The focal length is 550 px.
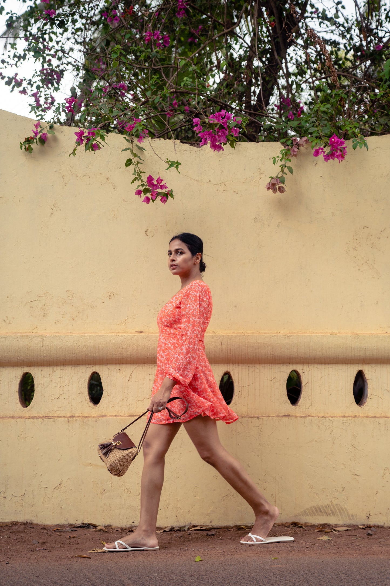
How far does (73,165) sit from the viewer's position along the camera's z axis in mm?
3721

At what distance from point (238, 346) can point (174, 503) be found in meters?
1.08

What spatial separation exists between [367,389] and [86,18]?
3787 millimetres

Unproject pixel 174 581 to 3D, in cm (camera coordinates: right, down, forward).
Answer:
(-9, 129, 246)

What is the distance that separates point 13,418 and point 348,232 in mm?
2542

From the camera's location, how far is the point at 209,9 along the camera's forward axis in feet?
15.6

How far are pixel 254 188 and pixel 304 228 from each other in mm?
432

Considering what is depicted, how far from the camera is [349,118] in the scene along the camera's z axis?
13.6 feet

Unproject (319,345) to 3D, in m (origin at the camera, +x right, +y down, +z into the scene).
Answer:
(0.81, 0.34, 3.59)

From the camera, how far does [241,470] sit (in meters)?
3.05

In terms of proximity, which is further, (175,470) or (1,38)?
(1,38)

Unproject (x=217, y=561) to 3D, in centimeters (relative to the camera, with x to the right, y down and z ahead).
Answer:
(11, 135, 277)

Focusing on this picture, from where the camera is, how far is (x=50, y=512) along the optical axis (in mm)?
3498

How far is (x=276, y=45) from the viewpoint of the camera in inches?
188

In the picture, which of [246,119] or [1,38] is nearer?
[246,119]

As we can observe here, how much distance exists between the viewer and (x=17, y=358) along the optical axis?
11.8 feet

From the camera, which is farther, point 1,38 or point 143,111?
point 1,38

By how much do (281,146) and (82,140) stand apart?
1.34 metres

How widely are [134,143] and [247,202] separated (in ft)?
2.81

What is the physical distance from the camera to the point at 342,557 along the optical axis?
9.43ft

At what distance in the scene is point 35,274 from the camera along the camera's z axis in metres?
3.68
